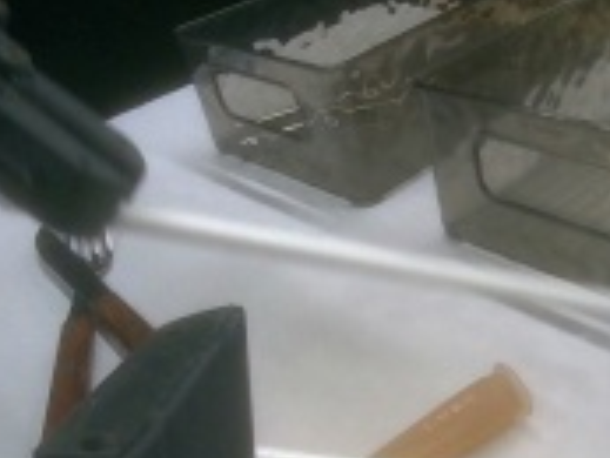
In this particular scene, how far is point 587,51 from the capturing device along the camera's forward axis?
1.289ft

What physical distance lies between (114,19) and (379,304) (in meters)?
1.036

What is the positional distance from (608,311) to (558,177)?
62 mm

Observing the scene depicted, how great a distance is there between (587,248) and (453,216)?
2.96 inches

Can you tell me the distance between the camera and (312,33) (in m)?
0.533

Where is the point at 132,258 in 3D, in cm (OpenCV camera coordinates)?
(-8.7, 1.6, 41.4)

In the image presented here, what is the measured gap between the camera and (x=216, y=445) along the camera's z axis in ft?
0.277

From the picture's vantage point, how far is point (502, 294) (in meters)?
0.312

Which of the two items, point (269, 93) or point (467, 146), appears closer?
point (467, 146)

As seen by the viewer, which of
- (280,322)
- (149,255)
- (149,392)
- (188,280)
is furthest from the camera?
(149,255)

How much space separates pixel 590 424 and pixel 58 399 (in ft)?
0.657

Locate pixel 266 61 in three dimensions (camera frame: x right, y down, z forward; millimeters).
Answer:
(-17, -83, 404)

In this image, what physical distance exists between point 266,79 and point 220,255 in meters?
0.095

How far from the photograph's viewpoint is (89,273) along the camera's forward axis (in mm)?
393

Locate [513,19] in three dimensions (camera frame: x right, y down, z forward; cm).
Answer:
(11.6, -11.7, 42.5)

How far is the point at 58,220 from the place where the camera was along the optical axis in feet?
0.693

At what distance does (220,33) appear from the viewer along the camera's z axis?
485 millimetres

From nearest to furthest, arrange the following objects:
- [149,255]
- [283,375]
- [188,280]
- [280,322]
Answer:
1. [283,375]
2. [280,322]
3. [188,280]
4. [149,255]

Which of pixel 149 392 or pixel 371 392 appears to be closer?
pixel 149 392

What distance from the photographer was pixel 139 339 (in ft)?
1.097

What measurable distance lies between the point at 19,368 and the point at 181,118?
26.2cm

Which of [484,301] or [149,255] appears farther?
[149,255]

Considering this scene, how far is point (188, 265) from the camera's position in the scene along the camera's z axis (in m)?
0.396
